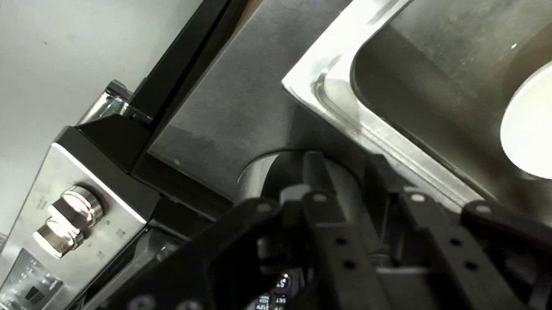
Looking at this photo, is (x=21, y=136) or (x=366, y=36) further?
(x=21, y=136)

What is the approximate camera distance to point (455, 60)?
501 millimetres

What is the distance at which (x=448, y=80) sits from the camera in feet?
1.658

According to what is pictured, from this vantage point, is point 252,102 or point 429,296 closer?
point 429,296

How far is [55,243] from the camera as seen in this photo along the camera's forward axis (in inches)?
18.53

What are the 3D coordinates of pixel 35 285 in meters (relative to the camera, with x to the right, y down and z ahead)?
(-0.385, 0.210, 0.635)

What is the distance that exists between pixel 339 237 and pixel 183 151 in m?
0.388

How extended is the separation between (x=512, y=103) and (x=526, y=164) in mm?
78

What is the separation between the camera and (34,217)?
0.518 metres

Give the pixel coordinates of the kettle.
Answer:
(254, 174)

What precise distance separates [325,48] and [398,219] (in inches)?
10.19

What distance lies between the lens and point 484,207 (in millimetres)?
120

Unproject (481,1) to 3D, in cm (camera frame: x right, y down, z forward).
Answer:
(24.1, -18.0, 45.4)

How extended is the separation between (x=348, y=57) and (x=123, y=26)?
1.283m

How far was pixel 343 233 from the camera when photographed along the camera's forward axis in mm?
102

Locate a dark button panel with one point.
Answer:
(267,308)

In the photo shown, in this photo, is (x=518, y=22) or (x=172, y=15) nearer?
(x=518, y=22)

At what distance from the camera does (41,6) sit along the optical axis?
4.621ft

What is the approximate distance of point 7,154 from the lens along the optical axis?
196.3 centimetres
